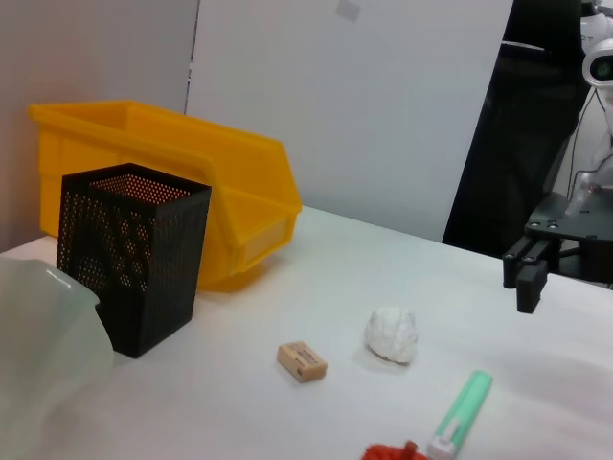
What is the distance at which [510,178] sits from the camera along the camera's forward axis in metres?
1.793

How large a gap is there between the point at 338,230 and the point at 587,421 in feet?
1.223

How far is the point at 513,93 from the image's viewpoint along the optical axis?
1.782 m

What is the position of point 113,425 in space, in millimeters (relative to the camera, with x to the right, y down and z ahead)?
(-103, 107, 327)

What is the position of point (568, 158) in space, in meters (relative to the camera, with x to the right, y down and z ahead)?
(1.091, -0.300, 2.393)

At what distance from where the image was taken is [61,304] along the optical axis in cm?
35.3

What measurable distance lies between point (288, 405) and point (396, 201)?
1.624 feet

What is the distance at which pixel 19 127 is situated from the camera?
52.4 centimetres

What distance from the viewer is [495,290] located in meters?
0.637

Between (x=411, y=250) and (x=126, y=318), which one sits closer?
(x=126, y=318)

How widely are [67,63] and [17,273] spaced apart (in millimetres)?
273

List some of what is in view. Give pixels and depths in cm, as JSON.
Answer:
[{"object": "green-and-white stick", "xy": [461, 415], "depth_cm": 38.2}]

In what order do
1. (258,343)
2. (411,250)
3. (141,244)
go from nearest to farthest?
(141,244), (258,343), (411,250)

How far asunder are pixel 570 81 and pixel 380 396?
1.581 meters

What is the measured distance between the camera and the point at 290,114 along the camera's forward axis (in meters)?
0.812

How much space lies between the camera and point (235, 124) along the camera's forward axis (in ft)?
2.710

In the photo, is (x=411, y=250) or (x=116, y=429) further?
(x=411, y=250)

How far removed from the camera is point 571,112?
1.718 meters
